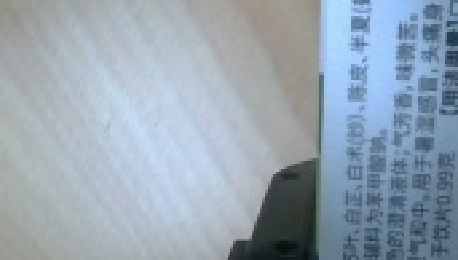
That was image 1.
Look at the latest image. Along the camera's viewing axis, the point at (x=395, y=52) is 0.065 meters out.
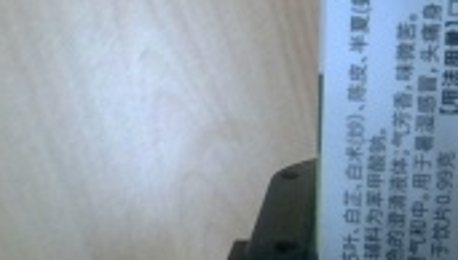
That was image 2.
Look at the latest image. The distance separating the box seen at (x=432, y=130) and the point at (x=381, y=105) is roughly 0.007 meters.
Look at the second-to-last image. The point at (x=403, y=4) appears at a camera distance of 0.064 meters.
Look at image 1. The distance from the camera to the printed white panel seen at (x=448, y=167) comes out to 0.066 meters.
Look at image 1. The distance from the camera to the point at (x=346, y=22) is 0.066 meters.
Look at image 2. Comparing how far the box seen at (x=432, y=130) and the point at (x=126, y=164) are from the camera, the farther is the point at (x=126, y=164).
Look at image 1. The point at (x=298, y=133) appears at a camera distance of 0.176 meters.
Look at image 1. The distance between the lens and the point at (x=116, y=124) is 0.185 meters.
